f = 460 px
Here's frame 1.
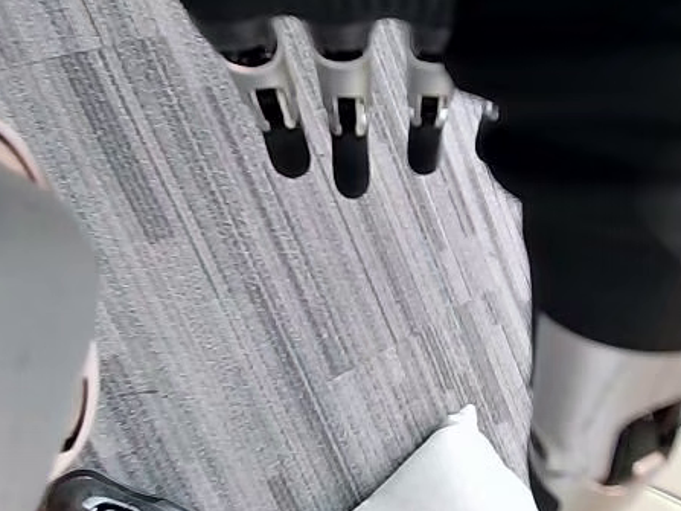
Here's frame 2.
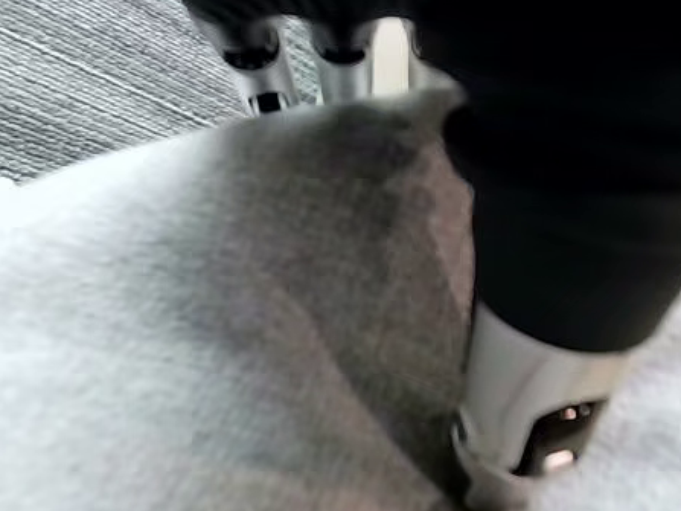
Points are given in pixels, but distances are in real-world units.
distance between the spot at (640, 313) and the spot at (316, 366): 0.05m
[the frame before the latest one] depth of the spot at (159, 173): 0.56m
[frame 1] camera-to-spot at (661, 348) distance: 0.06m
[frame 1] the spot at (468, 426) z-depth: 0.64m
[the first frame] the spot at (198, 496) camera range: 0.55m
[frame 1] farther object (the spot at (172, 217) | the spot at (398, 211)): the spot at (398, 211)
